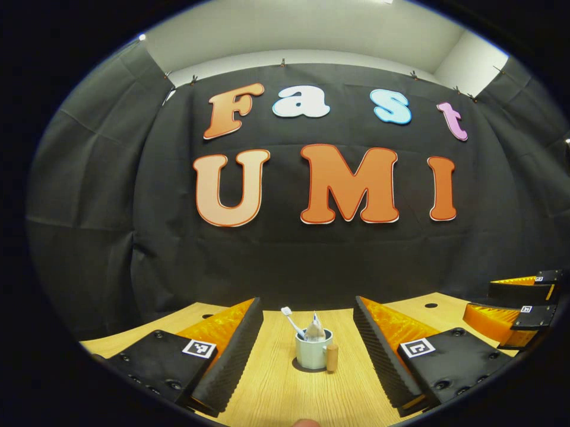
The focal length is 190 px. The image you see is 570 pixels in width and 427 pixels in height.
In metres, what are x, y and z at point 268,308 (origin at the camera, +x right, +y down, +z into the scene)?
(-0.074, 0.413, 0.650)

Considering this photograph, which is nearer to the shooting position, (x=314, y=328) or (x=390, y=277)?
(x=314, y=328)

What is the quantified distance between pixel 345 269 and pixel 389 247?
0.192m

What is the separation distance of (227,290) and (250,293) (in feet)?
0.305

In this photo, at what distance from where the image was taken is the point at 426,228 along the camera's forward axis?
1.994 ft

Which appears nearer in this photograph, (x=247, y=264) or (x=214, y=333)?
(x=214, y=333)

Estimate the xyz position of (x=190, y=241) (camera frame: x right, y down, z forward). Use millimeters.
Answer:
(-385, 124, 693)

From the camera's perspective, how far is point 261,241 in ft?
2.167

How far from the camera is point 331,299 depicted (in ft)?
2.079

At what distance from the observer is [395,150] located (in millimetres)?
641

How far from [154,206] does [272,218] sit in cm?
49.3

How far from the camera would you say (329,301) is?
0.634 meters

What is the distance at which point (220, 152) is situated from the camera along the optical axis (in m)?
0.694

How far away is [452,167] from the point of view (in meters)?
0.603

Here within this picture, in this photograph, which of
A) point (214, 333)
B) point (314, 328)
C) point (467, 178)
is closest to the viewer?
point (214, 333)

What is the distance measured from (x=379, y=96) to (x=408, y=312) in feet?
3.483

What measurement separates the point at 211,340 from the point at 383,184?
0.726 m

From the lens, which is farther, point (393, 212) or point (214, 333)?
point (393, 212)

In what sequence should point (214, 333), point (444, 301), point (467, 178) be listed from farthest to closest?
point (467, 178)
point (444, 301)
point (214, 333)

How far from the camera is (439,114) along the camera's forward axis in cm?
62.1

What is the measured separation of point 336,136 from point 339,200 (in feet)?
0.971

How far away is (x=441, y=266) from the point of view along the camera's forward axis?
23.27 inches

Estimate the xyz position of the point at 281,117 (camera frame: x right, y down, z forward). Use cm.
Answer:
(-2.5, -44.8, 68.8)
